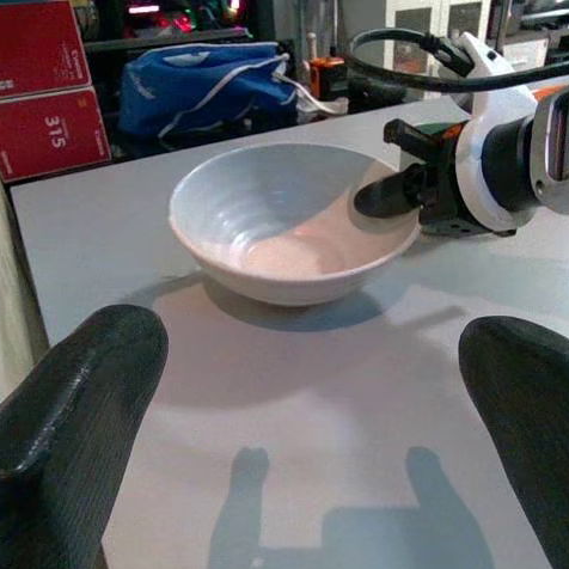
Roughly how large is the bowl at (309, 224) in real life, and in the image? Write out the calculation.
Physical span ~ 15.4 cm
Edge pixels: (171, 224), (417, 224)
Span in pixels = 417 - 171 = 246 px
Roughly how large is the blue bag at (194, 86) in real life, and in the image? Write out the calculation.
Physical span ~ 27.8 cm
Edge pixels: (121, 99), (282, 72)
Span in pixels = sqrt((282 - 121)**2 + (99 - 72)**2) = 163 px
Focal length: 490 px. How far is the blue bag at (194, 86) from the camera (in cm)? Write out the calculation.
Depth = focal length * physical span / span in pixels = 490 * 27.8 / 163 = 83.6 cm
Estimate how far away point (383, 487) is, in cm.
21.2
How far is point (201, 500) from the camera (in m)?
0.214
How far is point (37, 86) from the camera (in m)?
0.643
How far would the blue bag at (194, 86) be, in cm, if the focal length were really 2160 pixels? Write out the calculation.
Depth = focal length * physical span / span in pixels = 2160 * 27.8 / 163 = 368.4 cm
